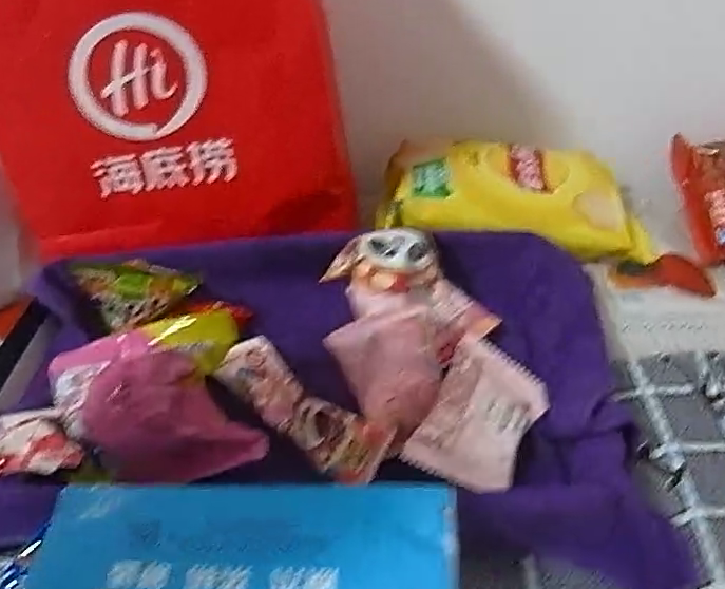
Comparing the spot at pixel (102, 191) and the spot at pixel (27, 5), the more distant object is the spot at pixel (102, 191).
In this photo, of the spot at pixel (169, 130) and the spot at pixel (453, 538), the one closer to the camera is the spot at pixel (453, 538).
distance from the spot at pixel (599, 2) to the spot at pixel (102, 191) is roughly 40.4 cm
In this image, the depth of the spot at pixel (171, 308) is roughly 37.2 cm.
